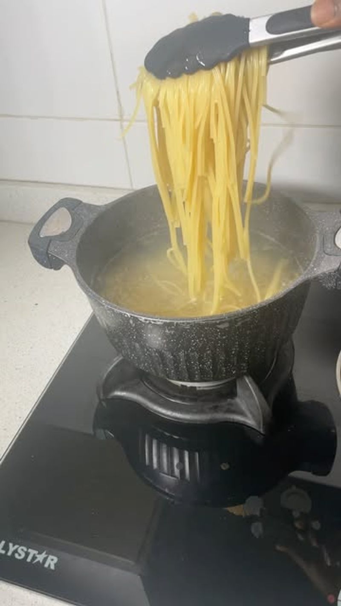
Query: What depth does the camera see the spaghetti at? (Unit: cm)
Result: 87.1 centimeters
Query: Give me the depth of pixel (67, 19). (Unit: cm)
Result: 101.3 centimeters
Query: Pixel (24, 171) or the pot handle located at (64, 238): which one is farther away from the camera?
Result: pixel (24, 171)
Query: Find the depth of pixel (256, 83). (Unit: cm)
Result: 80.6 centimeters
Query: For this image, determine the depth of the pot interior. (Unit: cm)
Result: 102.0 centimeters
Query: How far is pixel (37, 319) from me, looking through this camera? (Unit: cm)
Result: 107.8 centimeters
